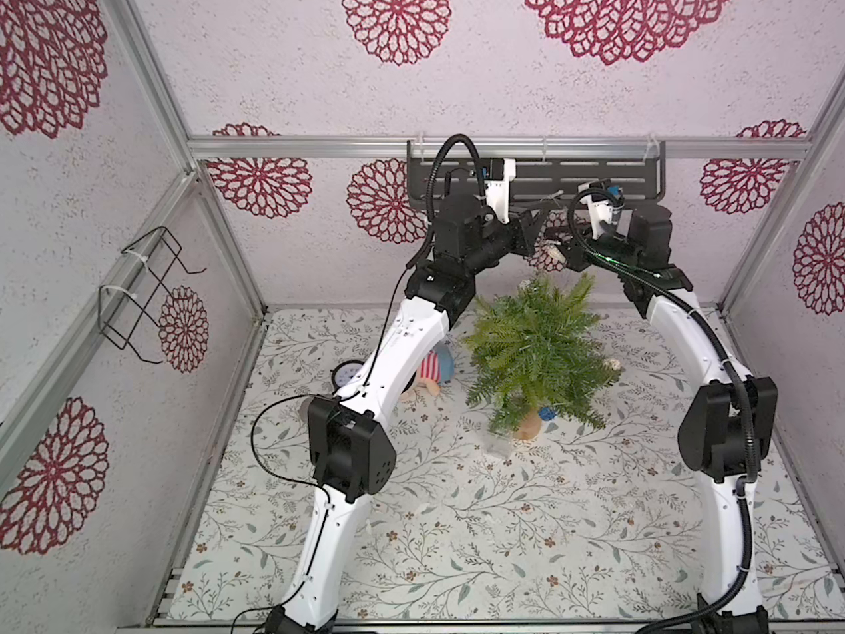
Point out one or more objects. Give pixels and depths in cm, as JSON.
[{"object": "small green christmas tree", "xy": [535, 350], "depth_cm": 76.4}, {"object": "clear battery box", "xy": [491, 443], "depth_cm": 96.2}]
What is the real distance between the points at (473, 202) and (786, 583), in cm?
80.6
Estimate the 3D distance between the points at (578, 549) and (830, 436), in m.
0.54
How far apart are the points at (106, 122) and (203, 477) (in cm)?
65.0
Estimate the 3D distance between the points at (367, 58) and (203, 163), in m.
0.39
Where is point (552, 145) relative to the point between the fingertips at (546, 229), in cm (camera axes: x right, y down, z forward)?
1.5, -16.5, 2.8
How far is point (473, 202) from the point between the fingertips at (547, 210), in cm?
18.7
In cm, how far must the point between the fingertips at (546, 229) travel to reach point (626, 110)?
26.5
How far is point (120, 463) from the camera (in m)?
0.80
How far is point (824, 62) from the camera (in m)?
0.85
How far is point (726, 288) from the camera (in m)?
1.24
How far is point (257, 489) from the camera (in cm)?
93.2
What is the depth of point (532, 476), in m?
0.95
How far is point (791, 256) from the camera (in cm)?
105.1
